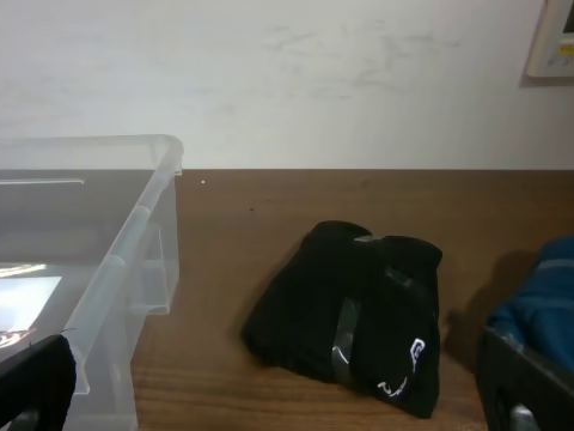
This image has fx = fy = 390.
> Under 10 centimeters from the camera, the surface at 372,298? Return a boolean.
False
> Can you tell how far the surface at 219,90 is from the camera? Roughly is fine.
About 57 centimeters
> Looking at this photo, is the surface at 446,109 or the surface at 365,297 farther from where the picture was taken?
The surface at 446,109
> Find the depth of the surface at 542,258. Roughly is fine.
About 37 centimeters
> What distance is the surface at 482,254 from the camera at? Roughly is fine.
About 44 centimeters
